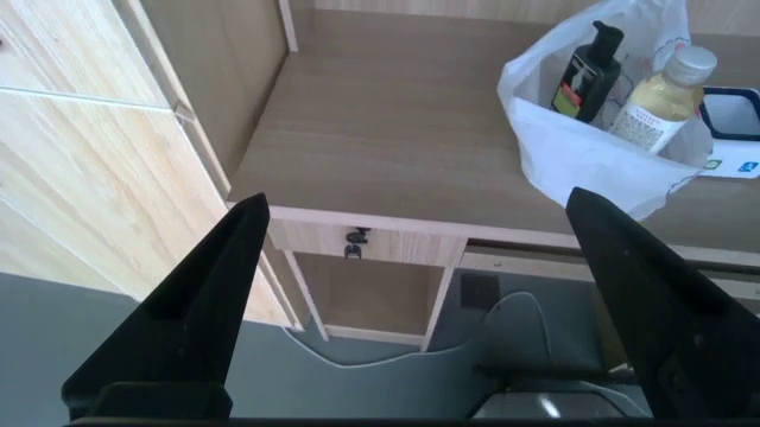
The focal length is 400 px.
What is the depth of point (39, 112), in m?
0.483
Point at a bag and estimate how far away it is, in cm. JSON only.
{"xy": [574, 155], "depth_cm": 43.5}
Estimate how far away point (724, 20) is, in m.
0.704
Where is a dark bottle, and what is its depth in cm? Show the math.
Pixel: (591, 72)
Opposite edges: (570, 62), (614, 83)
Apparent size = √((614 − 570)² + (83 − 62)²) = 49 px
Real size ≈ 6.4 cm
Depth = focal length × real size / apparent size = 400 × 6.4 / 49 = 52.2 cm
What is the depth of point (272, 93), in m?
0.657
